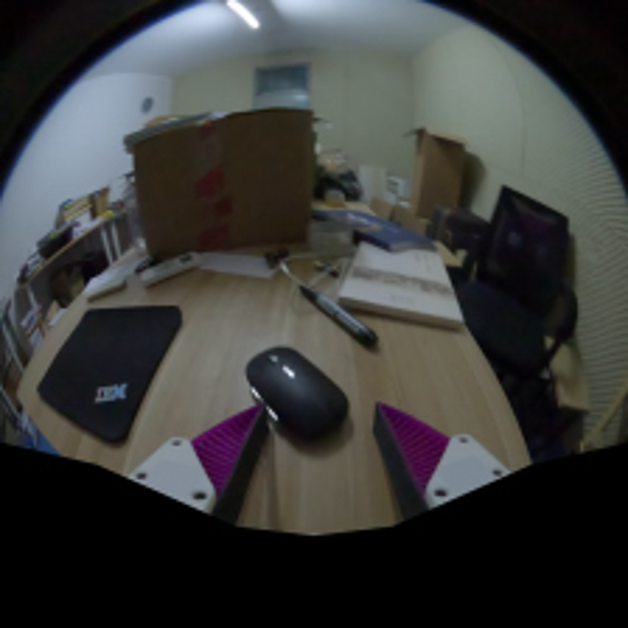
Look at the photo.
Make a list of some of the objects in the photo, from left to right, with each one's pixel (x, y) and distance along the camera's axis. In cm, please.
- clear plastic container: [130, 200], 46.8 cm
- white remote control: [172, 267], 40.8 cm
- white paper sheet: [217, 262], 45.3 cm
- cardboard box: [234, 180], 42.3 cm
- black computer mouse: [304, 399], 17.8 cm
- clear plastic container: [323, 236], 44.9 cm
- black marker pen: [357, 329], 26.9 cm
- blue book: [377, 231], 51.7 cm
- cardboard box: [382, 208], 255.2 cm
- cardboard box: [402, 217], 214.4 cm
- white book: [416, 284], 34.9 cm
- cardboard box: [438, 155], 143.3 cm

